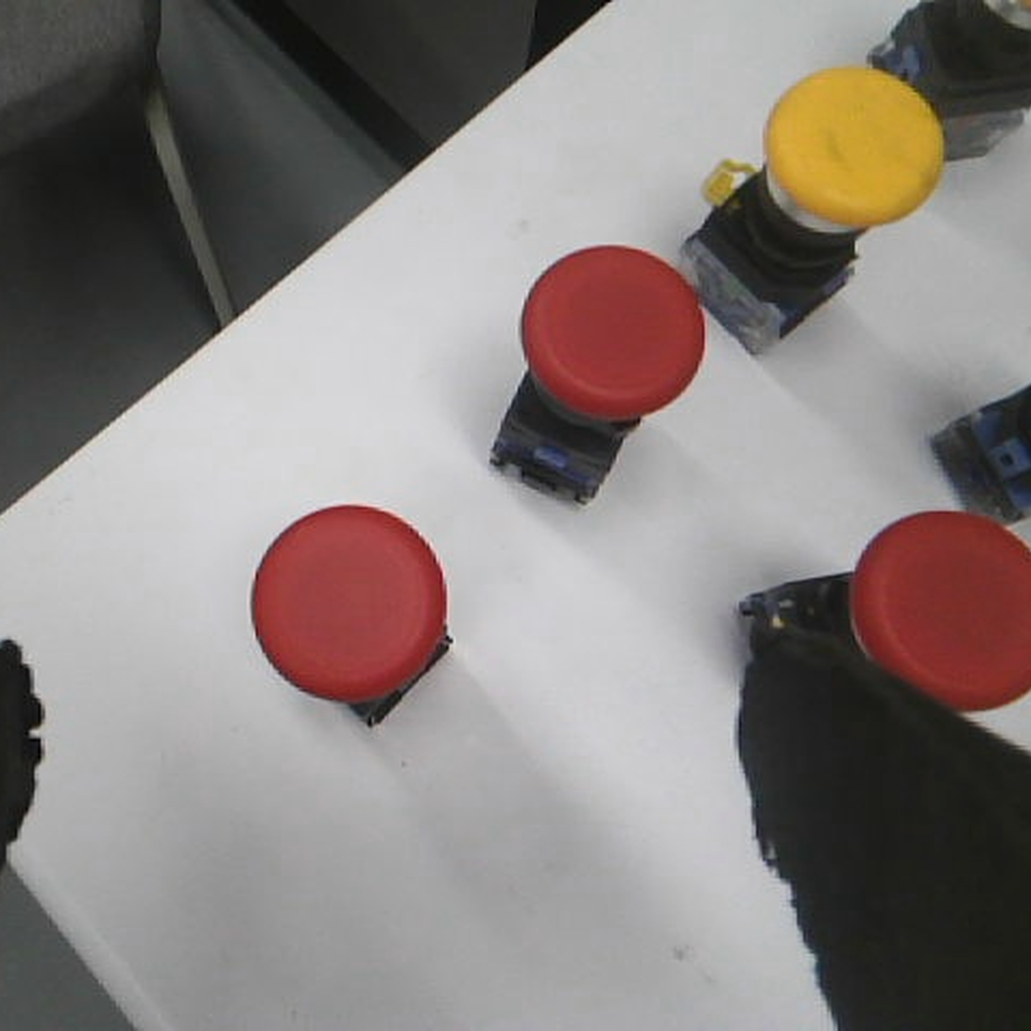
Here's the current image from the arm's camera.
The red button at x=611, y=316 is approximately 3.7 cm in width.
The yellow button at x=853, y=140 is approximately 3.7 cm in width.
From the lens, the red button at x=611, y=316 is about 21.9 cm away.
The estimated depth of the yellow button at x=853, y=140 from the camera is 23.0 cm.
